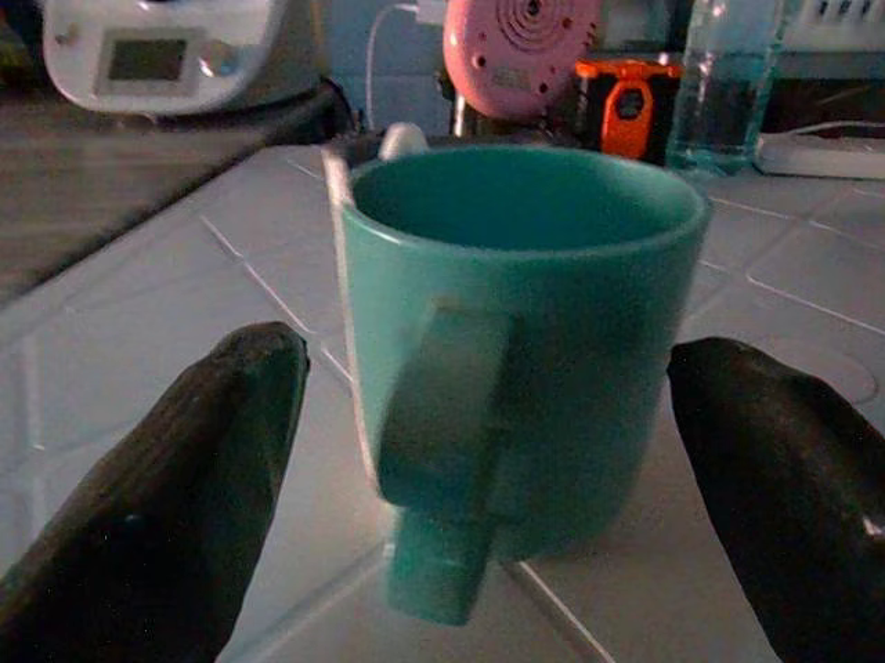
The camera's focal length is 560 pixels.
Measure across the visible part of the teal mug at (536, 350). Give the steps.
Actual span ~ 10.8 cm
Edges: (512, 146), (561, 547)
Apparent span = sqrt((561 - 512)**2 + (547 - 146)**2) = 404 px
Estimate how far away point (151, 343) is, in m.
0.251
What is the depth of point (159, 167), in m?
0.494
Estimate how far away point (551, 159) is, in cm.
15.7
